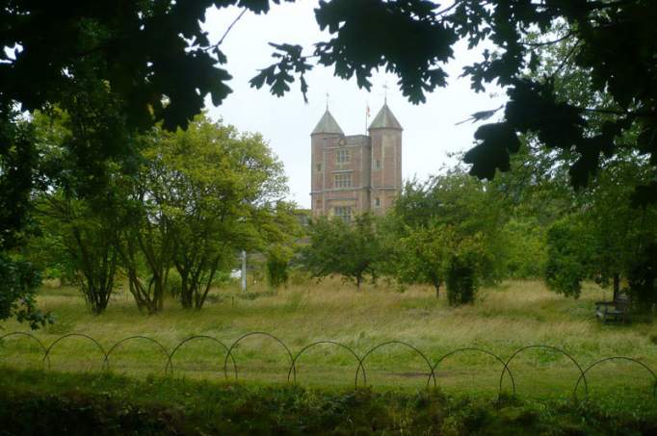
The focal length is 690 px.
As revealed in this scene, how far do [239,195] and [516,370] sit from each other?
45.0 feet

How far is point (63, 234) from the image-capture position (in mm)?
22188

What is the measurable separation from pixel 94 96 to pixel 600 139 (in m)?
6.20

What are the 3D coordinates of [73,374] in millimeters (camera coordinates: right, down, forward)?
(-3781, 2330, 10227)

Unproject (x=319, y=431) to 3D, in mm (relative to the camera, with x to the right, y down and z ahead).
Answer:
(-99, 2307, 7434)

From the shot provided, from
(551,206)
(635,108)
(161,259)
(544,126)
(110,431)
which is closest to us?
(544,126)

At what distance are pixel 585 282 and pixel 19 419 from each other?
33899mm

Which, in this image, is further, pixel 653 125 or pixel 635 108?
pixel 635 108

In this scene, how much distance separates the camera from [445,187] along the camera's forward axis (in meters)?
31.2

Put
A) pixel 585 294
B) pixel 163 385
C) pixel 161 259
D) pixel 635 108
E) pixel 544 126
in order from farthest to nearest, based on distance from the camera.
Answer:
pixel 585 294 → pixel 161 259 → pixel 163 385 → pixel 635 108 → pixel 544 126

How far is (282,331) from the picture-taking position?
16.3m

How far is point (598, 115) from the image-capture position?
13.8 meters

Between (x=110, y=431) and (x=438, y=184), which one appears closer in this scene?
(x=110, y=431)

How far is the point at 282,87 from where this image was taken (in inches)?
202

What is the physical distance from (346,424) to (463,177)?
78.5 feet

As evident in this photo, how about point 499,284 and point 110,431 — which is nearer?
point 110,431

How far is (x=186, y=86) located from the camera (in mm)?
3828

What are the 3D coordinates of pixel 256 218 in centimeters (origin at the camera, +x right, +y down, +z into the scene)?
(-253, 3, 2430)

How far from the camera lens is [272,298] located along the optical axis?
27125 millimetres

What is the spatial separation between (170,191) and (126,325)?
5.63 meters

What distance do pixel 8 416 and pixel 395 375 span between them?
578 cm

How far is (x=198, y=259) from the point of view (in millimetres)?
24766

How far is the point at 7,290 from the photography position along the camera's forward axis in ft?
28.2
